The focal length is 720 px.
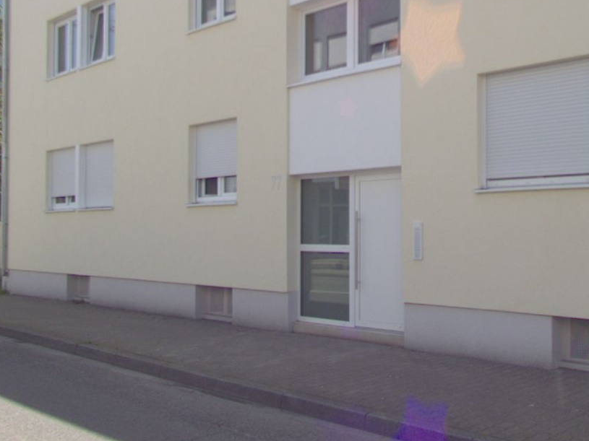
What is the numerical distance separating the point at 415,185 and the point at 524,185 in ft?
4.40

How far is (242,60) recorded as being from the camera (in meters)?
10.9

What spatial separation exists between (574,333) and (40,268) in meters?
11.9

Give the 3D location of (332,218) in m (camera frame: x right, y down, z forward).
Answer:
(0.55, -0.03, 10.03)

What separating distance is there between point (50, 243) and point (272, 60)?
7523mm

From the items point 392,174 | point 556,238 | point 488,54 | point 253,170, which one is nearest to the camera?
point 556,238

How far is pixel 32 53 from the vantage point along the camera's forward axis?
53.9 feet

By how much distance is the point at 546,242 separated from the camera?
7.23 m

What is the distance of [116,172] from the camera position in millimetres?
13547

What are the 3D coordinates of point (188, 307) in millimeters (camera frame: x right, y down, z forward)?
(-1705, 1389, 11924)

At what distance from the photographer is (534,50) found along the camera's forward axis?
7333 millimetres

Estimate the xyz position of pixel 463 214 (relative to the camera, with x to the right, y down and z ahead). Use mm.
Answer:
(1902, -63, 7960)

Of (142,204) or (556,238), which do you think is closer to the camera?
(556,238)

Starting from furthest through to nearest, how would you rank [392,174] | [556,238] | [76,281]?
[76,281] → [392,174] → [556,238]

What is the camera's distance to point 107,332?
1125 centimetres

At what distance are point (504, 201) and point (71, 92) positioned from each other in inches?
405

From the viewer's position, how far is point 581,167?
7.07m

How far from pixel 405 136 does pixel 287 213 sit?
7.44 feet

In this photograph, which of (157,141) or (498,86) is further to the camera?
(157,141)

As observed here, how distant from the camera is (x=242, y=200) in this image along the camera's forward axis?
1084 cm

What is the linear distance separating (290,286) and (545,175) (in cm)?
407

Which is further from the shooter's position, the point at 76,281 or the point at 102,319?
the point at 76,281

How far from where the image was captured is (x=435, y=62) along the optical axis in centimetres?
829
